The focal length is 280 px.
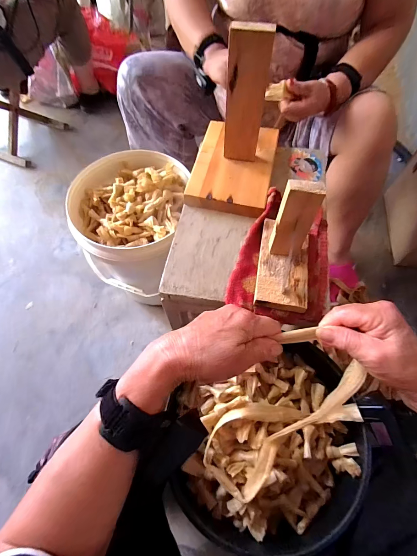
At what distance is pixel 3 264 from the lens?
0.977 metres

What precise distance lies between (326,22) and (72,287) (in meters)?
0.965

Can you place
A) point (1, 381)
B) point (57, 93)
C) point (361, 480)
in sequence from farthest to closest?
point (57, 93) > point (1, 381) > point (361, 480)

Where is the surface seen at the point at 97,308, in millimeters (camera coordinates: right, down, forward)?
(-356, 99, 901)

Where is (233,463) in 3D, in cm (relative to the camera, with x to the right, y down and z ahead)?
(3.7, 27.9, 42.2)

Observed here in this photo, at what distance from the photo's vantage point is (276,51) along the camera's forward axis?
2.007 ft

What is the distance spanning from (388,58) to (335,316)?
663 mm

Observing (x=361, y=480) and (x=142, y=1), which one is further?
(x=142, y=1)

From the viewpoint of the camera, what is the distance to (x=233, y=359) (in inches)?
9.72

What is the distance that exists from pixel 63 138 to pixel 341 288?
52.87 inches

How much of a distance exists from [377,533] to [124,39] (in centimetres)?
176.6

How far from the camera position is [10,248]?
101.2 cm

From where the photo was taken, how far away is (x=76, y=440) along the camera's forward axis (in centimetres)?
25.0

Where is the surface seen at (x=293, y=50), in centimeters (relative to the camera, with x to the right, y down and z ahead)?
(18.8, -49.9, 61.6)

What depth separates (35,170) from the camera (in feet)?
3.895

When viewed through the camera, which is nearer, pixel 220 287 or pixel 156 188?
pixel 220 287

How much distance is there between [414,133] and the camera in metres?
1.246

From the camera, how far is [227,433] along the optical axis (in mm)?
427

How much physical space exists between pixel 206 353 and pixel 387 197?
1.113 metres

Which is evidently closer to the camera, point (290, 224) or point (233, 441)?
point (290, 224)

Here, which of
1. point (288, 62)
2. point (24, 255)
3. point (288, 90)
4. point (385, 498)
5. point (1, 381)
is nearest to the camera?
point (385, 498)

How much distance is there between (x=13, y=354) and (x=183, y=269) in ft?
2.360

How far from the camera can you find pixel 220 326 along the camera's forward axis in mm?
261
